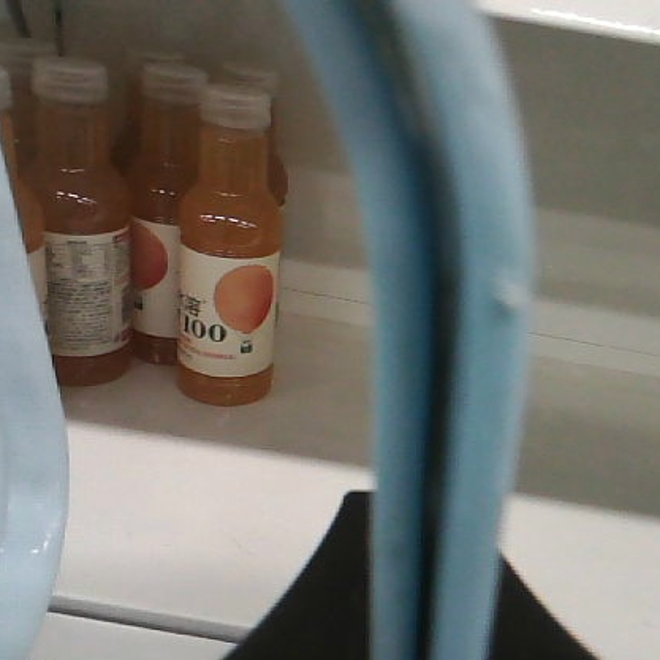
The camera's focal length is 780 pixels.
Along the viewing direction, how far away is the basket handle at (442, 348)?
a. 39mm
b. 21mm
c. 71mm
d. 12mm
c

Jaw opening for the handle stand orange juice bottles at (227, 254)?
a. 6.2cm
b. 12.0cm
a

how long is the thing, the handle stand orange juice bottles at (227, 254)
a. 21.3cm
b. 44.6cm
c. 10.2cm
a

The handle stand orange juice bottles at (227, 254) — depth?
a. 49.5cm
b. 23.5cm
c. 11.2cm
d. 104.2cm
a

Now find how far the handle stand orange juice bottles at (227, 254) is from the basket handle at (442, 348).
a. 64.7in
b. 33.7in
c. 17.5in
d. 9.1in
c

